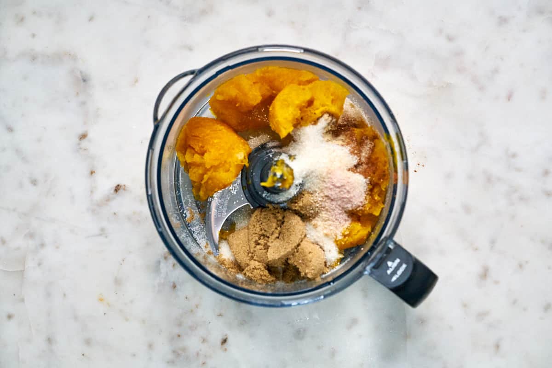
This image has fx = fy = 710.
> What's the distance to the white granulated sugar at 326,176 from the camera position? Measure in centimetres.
In camera coordinates, the white granulated sugar at 326,176 has a depth of 54.4 centimetres.
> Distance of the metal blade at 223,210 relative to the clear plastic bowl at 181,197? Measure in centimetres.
The distance separating the clear plastic bowl at 181,197 and the metal blade at 223,210 is roughly 3.9 centimetres.
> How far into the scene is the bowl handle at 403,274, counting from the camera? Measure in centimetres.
The z-distance from the camera to the bowl handle at 403,274 is 52.6 centimetres.
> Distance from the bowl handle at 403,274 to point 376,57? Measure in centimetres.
The bowl handle at 403,274 lies at a distance from point 376,57 of about 19.8 centimetres.
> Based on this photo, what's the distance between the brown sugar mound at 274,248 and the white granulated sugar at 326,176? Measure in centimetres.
From the brown sugar mound at 274,248 to the white granulated sugar at 326,176 it is 6.8 centimetres.
